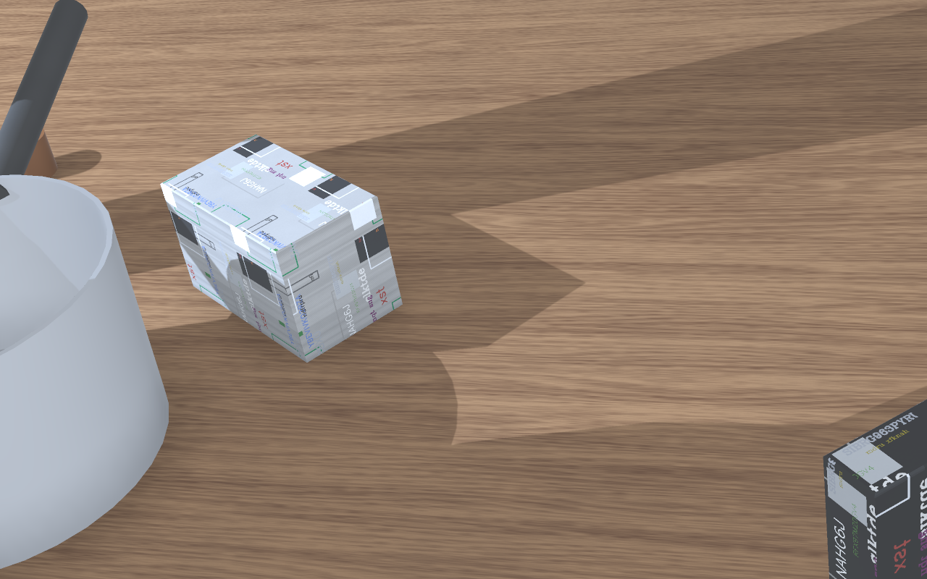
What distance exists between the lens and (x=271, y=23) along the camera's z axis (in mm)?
1258

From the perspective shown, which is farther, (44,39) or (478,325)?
(44,39)

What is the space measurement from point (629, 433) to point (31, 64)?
0.430 meters

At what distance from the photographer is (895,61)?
103.5 centimetres

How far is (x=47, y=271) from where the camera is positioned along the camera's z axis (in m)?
0.892

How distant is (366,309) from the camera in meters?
0.881

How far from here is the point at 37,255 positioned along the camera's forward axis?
0.887m

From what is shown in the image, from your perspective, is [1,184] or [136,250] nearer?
[1,184]

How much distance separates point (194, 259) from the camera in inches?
36.53

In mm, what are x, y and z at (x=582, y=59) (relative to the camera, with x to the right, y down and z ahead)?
(85, -163, 1114)

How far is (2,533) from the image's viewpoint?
75.9 cm

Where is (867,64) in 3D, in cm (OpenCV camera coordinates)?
(26.8, -15.0, 103.9)

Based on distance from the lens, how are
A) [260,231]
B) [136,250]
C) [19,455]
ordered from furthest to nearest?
1. [136,250]
2. [260,231]
3. [19,455]

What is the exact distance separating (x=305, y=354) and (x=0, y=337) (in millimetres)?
193

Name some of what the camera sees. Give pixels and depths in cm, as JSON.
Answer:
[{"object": "box", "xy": [284, 244], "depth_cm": 83.1}]

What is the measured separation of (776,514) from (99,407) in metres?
0.330

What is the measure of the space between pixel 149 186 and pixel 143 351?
27.7 cm

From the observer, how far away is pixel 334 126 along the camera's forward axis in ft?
3.589
